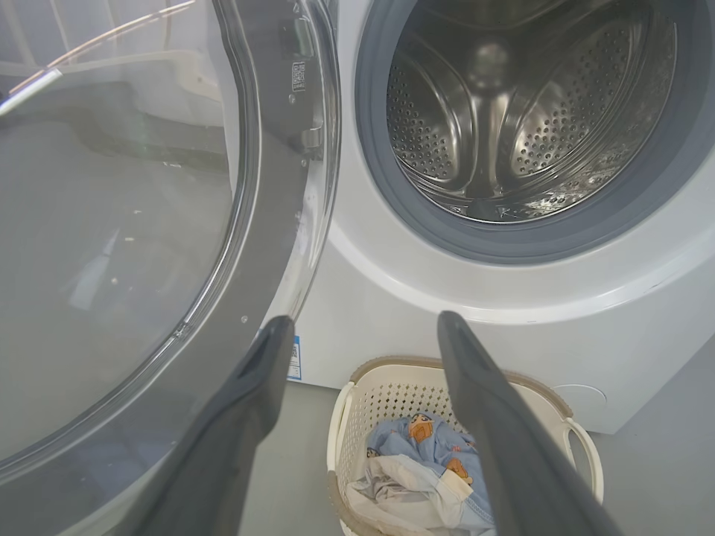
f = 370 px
The z-distance from the camera to the spot at (649, 142) is 0.330 m.
From where the picture was taken, the spot at (587, 293) is about 0.410 m away.
The distance from the camera to the spot at (460, 299) is 0.448 m.
